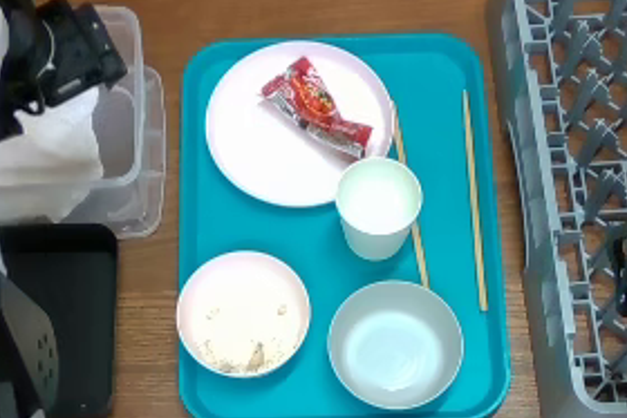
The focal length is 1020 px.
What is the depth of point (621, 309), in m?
0.63
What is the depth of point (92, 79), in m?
0.80
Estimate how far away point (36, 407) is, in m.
0.62
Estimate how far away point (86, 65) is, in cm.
78.2
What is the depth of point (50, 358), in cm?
63.6
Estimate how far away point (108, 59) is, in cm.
80.3
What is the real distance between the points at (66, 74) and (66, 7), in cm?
5.5
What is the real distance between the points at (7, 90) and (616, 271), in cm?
47.0
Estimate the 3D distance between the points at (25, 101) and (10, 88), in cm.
1.5
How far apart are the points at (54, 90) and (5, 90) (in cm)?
3.7
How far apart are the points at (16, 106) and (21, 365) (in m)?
0.28
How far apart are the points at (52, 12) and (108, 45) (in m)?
0.05
